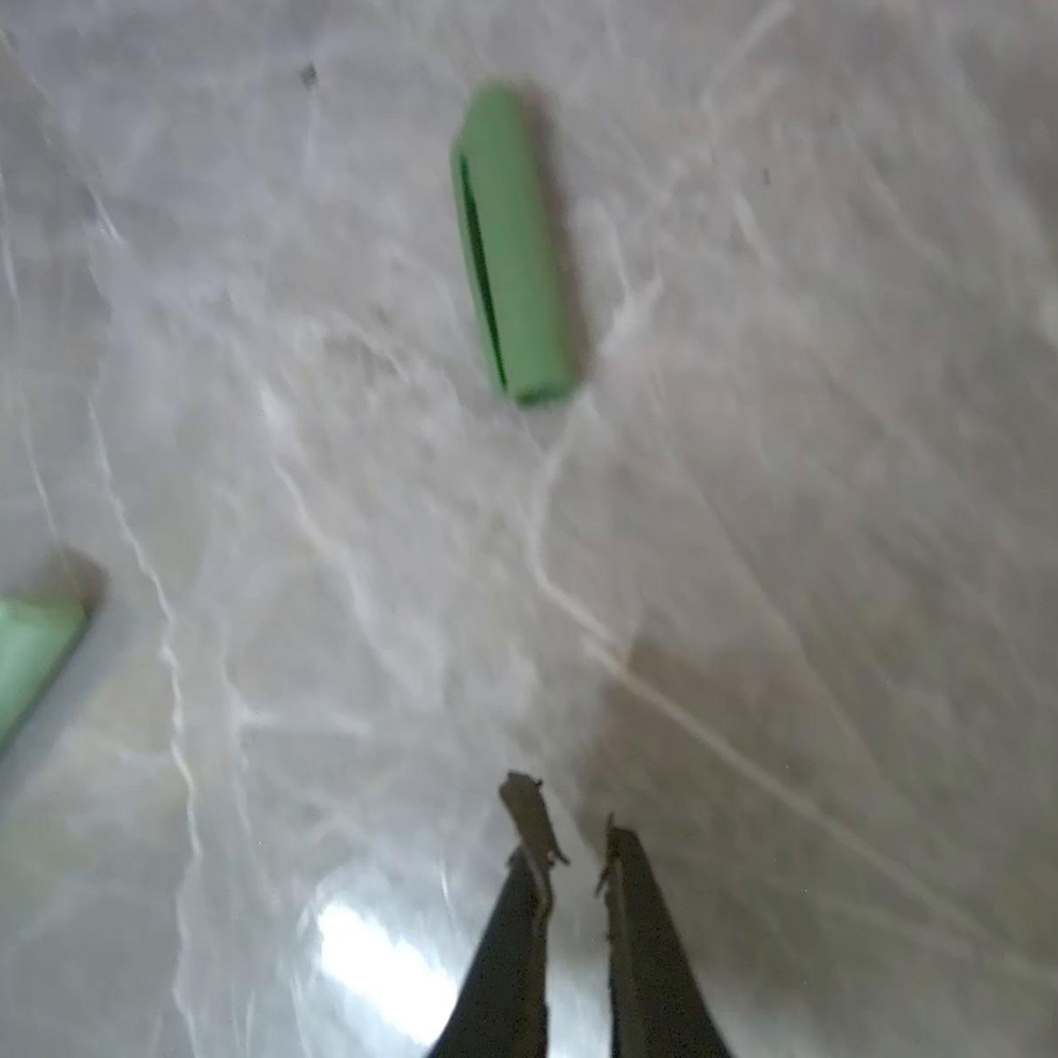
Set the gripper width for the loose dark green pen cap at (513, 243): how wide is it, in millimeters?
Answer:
Approximately 18 mm
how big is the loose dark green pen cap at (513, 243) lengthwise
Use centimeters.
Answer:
Approximately 6.3 cm
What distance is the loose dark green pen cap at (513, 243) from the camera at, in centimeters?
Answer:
Approximately 11.4 cm
